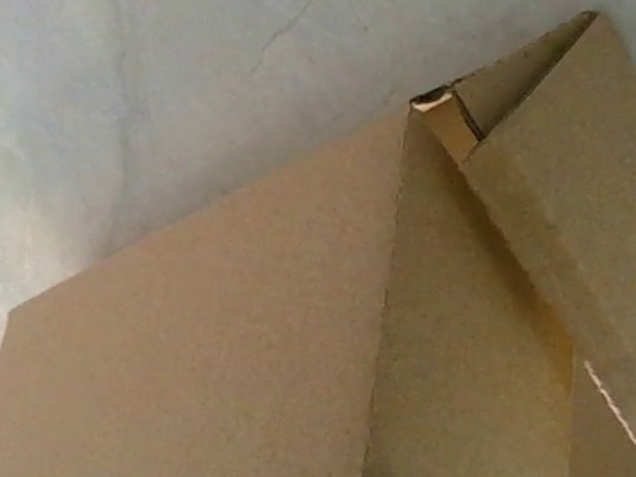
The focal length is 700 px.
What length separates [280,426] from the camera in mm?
120

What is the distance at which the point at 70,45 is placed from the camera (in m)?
0.251

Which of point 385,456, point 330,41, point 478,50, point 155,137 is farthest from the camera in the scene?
point 155,137

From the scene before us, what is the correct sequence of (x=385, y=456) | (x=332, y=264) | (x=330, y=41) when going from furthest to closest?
(x=330, y=41) → (x=332, y=264) → (x=385, y=456)

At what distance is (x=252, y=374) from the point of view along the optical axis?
134 millimetres

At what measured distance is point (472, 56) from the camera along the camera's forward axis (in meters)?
0.158

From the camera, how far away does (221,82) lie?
0.699 feet

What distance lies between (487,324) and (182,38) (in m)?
0.135

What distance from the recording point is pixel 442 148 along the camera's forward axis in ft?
0.413

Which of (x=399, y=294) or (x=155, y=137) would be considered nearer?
(x=399, y=294)

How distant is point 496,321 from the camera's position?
0.127m

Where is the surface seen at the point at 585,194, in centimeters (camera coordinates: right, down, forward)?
(4.4, -0.7, 12.0)

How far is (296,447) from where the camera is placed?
11.4 cm

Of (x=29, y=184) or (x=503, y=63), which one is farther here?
(x=29, y=184)

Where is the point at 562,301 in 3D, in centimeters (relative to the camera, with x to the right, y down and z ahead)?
(4.1, 1.1, 12.0)

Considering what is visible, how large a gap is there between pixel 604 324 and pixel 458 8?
7.5 cm

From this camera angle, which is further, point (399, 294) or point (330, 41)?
point (330, 41)

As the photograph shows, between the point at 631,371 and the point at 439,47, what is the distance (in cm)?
8.1

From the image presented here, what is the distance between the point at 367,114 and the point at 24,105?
0.600 ft

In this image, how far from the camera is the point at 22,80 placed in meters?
0.287

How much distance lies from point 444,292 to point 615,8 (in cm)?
6.4

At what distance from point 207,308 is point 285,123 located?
7.0 centimetres

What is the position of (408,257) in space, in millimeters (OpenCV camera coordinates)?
(15, 3, 116)
